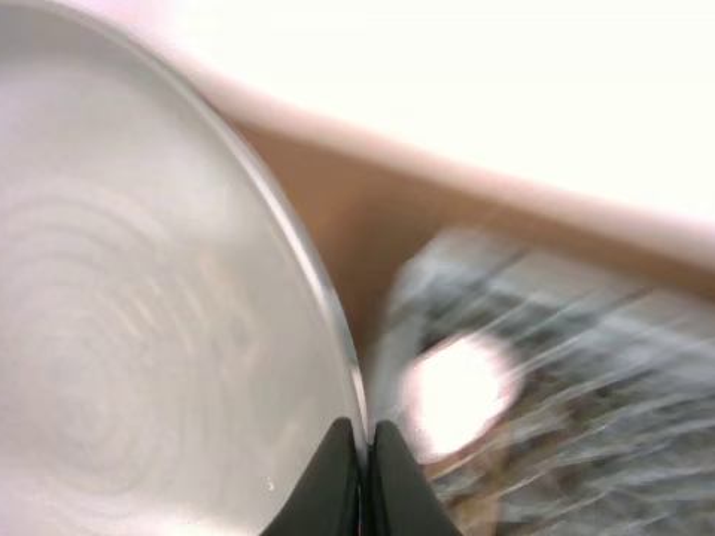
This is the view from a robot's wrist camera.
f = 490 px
<question>Give me the range from the camera to point (542, 323). (Unit: cm) Round it. Digits only.</question>
<answer>42</answer>
<question>What depth does the camera see the dishwasher rack at pixel (636, 389) at? (Unit: cm) Round it. Digits only.</question>
<answer>43</answer>
<question>Point (535, 298) is it farther from camera than point (344, 210)? True or false?</question>
<answer>False.</answer>
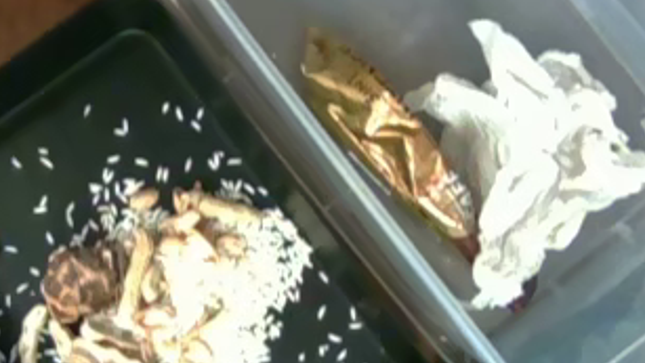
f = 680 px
<question>Give me the range from the camera to the tissue at pixel (549, 150). (Unit: cm) Round it. Digits only.</question>
<answer>33</answer>
<question>What depth does the camera see point (511, 290) at? (Unit: cm) Round it. Digits only.</question>
<answer>32</answer>
